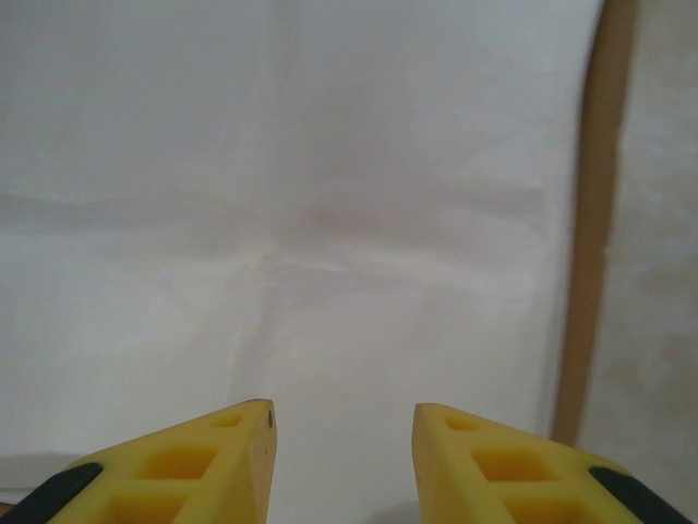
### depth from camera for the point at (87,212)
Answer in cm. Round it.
14 centimeters

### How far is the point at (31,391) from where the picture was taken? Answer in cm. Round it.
14 centimeters

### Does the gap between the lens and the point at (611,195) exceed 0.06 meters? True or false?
true

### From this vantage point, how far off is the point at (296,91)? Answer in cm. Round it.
14 centimeters

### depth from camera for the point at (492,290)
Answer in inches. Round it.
6 inches

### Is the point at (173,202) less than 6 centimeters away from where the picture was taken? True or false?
false

